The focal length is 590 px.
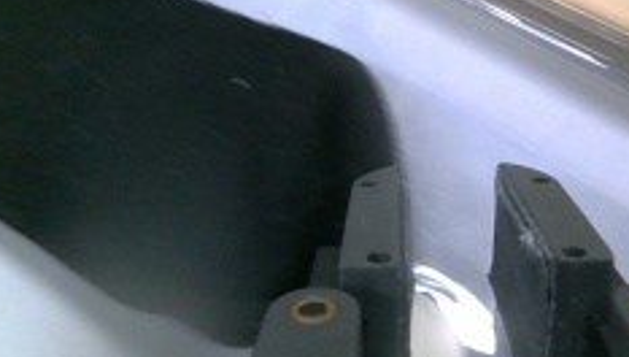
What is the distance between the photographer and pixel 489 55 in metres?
0.153

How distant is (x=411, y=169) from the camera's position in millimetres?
140

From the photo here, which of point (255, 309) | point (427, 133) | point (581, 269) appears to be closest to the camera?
point (581, 269)

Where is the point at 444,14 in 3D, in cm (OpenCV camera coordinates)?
(3.7, -4.7, 16.5)

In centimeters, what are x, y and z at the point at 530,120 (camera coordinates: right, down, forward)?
(5.4, -1.4, 13.9)

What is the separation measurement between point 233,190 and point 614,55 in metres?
0.101

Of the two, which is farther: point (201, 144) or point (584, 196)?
point (201, 144)

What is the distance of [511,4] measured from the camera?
0.159 m

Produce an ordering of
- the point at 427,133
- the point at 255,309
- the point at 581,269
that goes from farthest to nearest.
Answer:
the point at 427,133 → the point at 255,309 → the point at 581,269

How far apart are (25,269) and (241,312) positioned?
0.068 meters

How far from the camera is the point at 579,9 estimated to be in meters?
0.149

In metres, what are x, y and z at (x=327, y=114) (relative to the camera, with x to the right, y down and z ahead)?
(0.004, -0.015, 0.141)

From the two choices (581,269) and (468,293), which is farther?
(468,293)

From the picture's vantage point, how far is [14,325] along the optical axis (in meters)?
0.147

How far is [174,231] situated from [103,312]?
2.5 centimetres

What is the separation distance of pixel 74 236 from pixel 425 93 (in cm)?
9.0

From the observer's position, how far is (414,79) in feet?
0.510

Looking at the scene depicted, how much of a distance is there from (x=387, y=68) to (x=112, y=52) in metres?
0.080

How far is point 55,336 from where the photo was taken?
143 millimetres

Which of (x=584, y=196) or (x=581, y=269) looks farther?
(x=584, y=196)

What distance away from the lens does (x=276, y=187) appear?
5.19 inches

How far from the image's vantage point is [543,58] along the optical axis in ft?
0.486

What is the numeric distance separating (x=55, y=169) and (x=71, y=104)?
24 millimetres
